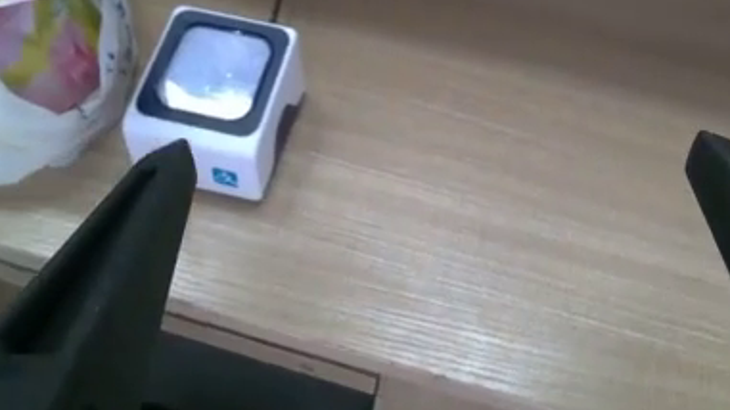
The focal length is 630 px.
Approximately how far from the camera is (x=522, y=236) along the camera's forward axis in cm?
45.4

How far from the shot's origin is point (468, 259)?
44.3 cm

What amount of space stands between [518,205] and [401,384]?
0.166 meters

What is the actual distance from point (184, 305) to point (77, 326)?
353 mm

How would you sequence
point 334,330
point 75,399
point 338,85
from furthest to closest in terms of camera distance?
1. point 338,85
2. point 334,330
3. point 75,399

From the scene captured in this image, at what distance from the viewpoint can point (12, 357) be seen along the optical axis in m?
0.078

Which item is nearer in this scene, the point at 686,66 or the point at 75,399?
the point at 75,399

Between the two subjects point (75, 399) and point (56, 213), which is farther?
point (56, 213)

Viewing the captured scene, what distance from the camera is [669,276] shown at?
0.447m

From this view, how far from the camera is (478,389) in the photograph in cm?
40.7

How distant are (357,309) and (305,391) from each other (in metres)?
0.689

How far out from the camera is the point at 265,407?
1.031m

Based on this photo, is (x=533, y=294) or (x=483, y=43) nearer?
(x=533, y=294)

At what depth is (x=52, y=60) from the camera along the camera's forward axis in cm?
41.2

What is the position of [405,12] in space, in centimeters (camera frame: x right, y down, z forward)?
(3.8, -17.3, 55.3)

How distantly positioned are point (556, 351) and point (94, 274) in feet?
1.239

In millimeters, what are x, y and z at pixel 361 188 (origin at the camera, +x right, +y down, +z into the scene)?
(-1, -12, 465)

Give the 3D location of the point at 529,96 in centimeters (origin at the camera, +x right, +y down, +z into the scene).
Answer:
(13.9, -9.1, 51.4)

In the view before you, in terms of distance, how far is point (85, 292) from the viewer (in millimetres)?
90

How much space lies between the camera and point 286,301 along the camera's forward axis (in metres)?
0.418

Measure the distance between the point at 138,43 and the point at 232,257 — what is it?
21.0 cm

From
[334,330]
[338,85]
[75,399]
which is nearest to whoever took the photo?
[75,399]

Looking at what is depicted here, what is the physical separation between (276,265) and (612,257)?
0.796ft
